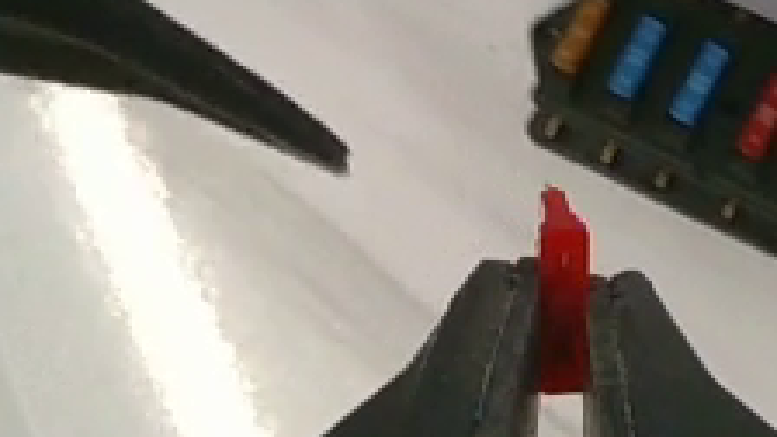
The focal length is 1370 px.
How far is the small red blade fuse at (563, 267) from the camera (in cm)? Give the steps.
Physical size ≈ 2.1 cm
Opposite edges: (563, 195), (563, 393)
Apparent size = 393 - 195 = 198 px
Depth = focal length × physical size / apparent size = 1370 × 2.1 / 198 = 14.5 cm
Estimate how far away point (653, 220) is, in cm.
34.1
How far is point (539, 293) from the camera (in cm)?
13.7
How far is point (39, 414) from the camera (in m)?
0.358
